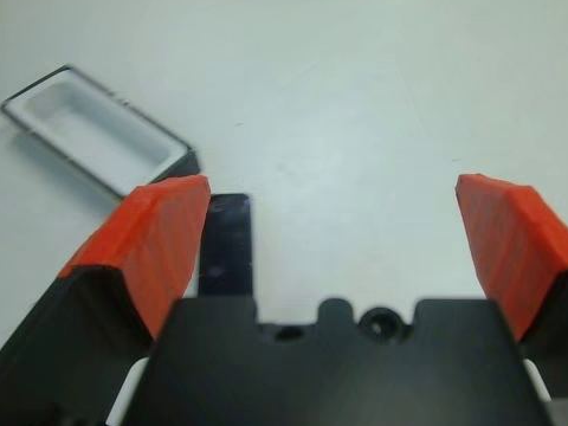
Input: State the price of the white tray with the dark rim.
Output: Can't tell from the photo.
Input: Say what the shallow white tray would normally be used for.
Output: Holding small items.
Input: Check whether the distance from the camera to the point at (36, 68) exceeds 4.6 inches.
Output: Yes
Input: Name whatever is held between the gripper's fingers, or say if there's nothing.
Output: Nothing.
Input: Check which of the point at (370, 247) and the box seen at (98, 130) is farther from the camera.
Output: The box seen at (98, 130)
Input: What's the spatial distance between the point at (241, 168) and the box seen at (98, 130), in inches?
Output: 3.5 inches
